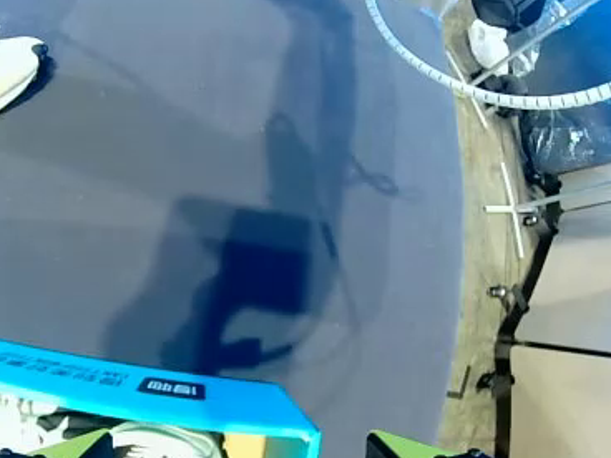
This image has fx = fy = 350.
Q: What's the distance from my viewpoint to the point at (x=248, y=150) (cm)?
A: 39.2
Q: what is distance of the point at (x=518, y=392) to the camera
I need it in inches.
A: 47.3
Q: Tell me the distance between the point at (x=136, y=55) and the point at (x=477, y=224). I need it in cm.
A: 147.3
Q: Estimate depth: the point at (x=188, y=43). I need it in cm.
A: 40.4
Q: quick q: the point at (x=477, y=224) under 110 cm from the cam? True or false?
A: false
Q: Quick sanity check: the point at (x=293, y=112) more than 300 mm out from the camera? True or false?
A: true
